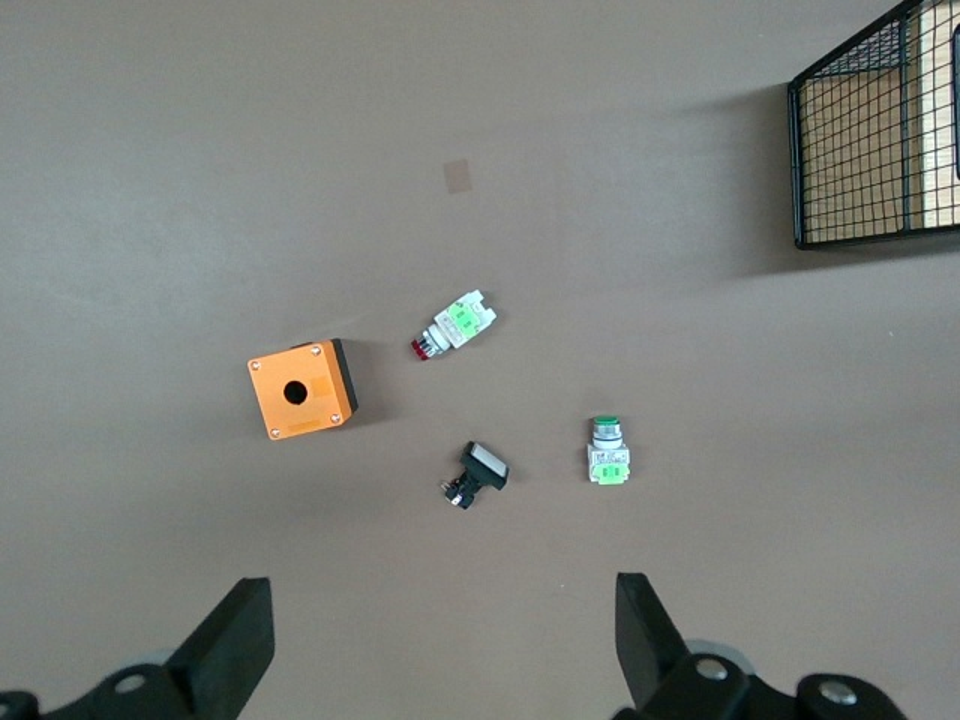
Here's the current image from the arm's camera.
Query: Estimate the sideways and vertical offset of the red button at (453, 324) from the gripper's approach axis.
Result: Left by 20mm, then up by 67mm.
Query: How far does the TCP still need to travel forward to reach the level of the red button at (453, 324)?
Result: About 395mm.
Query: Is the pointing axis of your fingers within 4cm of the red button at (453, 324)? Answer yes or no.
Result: no
